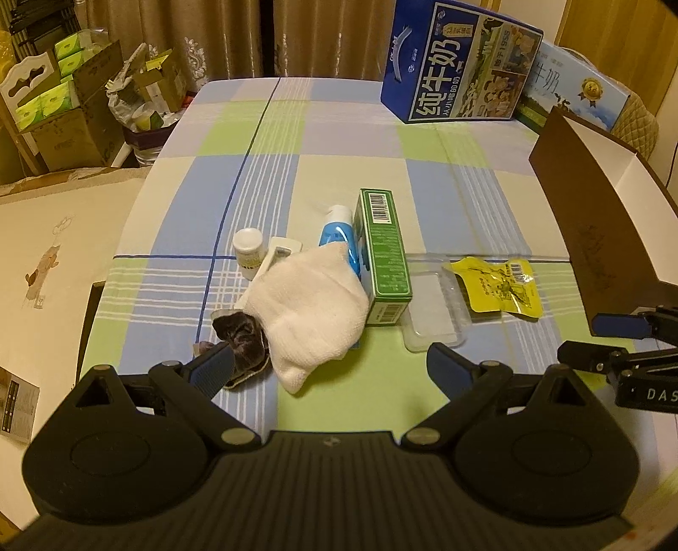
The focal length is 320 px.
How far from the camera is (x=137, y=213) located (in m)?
0.33

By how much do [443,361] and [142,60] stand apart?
1.21 m

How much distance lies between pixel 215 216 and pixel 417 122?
362mm

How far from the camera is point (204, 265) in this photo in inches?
11.77

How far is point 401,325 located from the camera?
0.904ft

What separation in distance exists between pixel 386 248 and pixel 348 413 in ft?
0.44

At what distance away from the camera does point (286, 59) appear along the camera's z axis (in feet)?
4.02

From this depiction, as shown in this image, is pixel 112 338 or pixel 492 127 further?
pixel 492 127

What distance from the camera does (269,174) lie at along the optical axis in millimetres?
379

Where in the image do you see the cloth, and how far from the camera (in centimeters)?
(309, 304), 21.9 centimeters

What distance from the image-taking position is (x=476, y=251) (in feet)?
1.09

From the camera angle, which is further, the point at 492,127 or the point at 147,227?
the point at 492,127

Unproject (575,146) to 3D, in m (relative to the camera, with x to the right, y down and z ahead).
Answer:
(0.339, -0.170, 0.317)

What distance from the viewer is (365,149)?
1.382 ft

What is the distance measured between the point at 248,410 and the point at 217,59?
1592mm

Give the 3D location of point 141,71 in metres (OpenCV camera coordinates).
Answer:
(-0.615, -0.638, 0.741)

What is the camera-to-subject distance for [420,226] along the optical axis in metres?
0.35

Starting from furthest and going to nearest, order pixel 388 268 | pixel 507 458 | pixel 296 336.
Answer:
pixel 388 268, pixel 296 336, pixel 507 458
